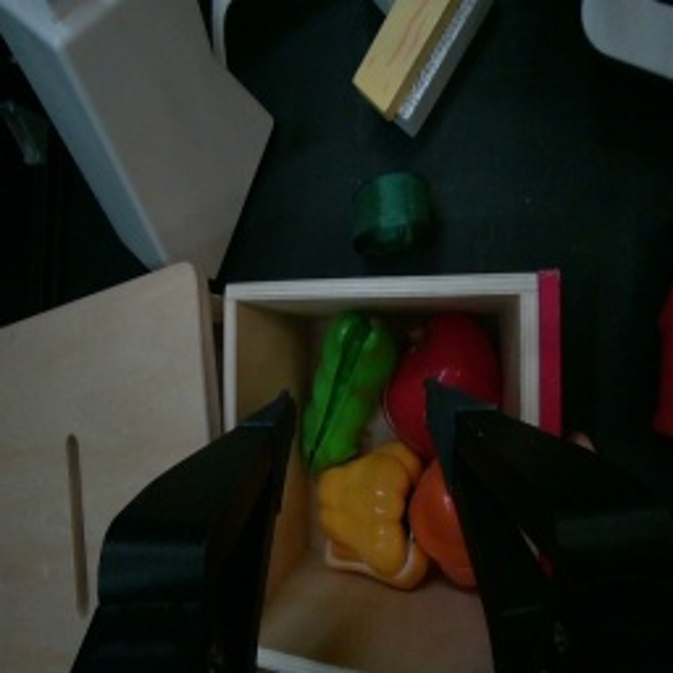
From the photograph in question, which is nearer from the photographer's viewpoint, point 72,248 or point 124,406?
point 124,406

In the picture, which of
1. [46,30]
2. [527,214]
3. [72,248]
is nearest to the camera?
[46,30]

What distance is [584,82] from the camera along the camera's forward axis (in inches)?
8.32

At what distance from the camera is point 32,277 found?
336mm

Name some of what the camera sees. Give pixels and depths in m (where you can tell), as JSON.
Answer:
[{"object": "pea", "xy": [343, 390]}, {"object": "pale wooden block", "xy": [421, 48], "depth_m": 0.207}, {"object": "bare bench", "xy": [527, 159], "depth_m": 0.221}, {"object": "open wooden box", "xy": [395, 295]}, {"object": "flat wooden panel", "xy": [109, 395], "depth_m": 0.181}]

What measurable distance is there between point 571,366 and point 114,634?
215mm

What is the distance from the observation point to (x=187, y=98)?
0.211 meters

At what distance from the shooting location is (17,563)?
0.659 ft

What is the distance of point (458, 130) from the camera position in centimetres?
23.3

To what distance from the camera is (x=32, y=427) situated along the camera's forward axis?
0.646ft

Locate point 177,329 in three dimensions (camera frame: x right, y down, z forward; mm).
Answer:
(-66, -3, 169)

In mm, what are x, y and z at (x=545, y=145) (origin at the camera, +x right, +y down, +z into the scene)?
(110, -77, 217)

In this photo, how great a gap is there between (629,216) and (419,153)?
111 mm

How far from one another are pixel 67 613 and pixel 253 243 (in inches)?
7.19

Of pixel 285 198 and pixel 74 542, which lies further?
pixel 285 198

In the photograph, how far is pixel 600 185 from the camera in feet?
0.684

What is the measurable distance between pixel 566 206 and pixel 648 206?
1.41 inches

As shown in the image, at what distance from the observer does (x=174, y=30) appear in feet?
0.638
